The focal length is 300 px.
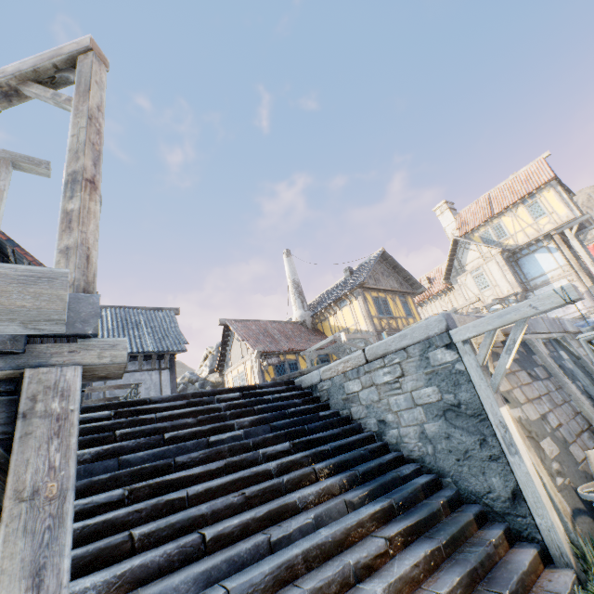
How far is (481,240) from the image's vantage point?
76.4 ft

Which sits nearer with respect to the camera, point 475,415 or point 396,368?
point 475,415

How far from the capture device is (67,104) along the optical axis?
283 centimetres

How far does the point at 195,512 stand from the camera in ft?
10.6

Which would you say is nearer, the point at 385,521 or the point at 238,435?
the point at 385,521

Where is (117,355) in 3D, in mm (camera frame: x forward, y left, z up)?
(1956, 1183, -388)

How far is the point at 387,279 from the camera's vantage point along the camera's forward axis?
20703 mm

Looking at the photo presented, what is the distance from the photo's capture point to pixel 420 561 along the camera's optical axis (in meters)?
3.07

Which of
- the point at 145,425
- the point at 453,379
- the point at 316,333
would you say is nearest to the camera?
the point at 453,379

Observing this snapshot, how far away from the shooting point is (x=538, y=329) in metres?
6.97

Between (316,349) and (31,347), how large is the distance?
52.5 ft

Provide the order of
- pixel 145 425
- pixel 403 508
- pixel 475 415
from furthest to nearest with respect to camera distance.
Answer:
pixel 145 425 > pixel 475 415 > pixel 403 508

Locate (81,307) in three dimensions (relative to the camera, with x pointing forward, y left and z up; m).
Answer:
(1.92, 1.40, -0.07)

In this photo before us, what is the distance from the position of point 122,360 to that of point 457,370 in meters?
4.28

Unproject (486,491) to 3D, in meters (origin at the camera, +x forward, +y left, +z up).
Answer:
(3.95, -2.52, -2.58)

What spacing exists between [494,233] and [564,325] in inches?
662

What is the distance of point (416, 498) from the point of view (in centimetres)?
404

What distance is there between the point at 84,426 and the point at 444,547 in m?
4.98

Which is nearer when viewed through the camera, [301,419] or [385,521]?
[385,521]

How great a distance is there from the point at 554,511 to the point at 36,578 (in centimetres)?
488

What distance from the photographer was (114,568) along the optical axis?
2.59 m

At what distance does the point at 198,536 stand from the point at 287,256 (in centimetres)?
2178

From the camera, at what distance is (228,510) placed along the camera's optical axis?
3.41 meters
